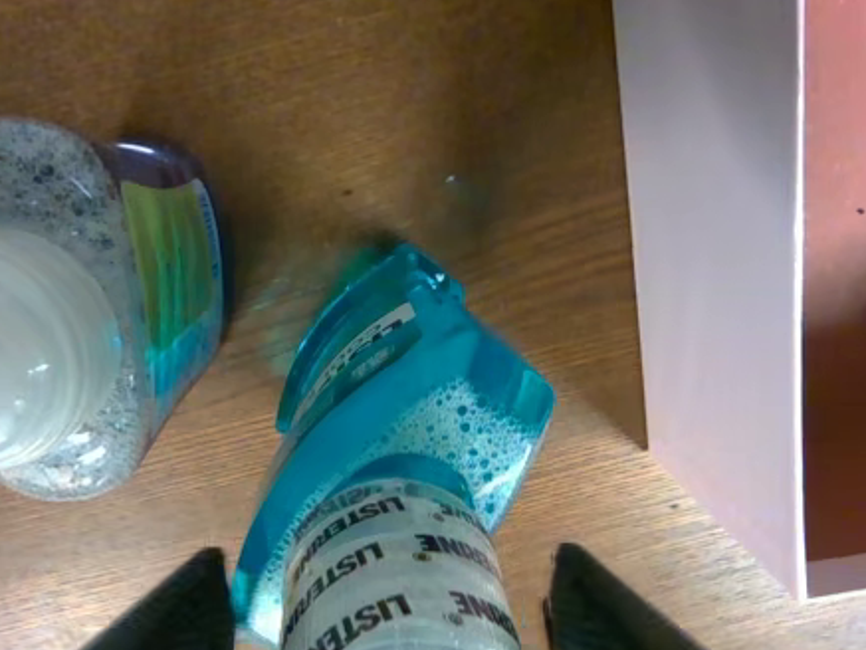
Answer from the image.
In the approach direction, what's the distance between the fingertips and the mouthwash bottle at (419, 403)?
27 millimeters more.
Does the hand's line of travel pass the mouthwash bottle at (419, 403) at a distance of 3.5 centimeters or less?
yes
